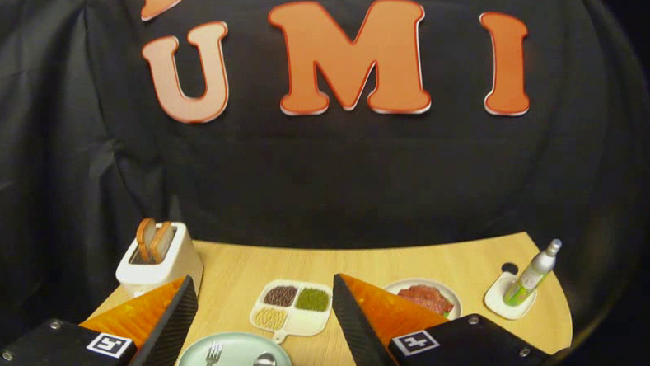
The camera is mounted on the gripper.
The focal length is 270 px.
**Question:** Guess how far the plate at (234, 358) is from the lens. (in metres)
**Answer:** 0.374 m

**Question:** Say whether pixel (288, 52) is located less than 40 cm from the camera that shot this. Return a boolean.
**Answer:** False

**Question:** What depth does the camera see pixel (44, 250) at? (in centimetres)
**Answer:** 49.5 cm

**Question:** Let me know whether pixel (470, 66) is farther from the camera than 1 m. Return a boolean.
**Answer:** False

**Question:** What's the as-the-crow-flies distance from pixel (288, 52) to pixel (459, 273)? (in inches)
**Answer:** 29.2 in

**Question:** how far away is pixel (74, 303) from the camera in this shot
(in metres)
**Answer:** 0.573 m

